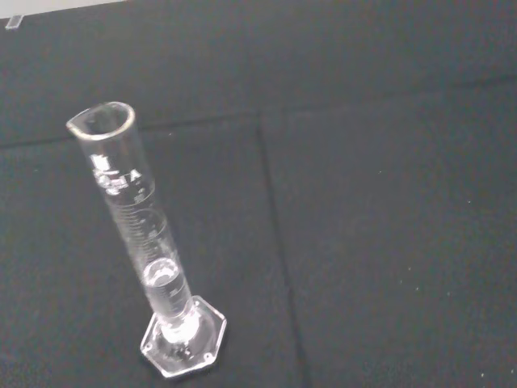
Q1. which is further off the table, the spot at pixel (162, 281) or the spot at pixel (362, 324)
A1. the spot at pixel (162, 281)

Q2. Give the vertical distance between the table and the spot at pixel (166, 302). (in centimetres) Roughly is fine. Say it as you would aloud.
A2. six centimetres

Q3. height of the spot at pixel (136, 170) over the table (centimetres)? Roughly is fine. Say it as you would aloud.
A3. seventeen centimetres

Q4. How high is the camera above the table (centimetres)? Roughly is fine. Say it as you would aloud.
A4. thirty-three centimetres

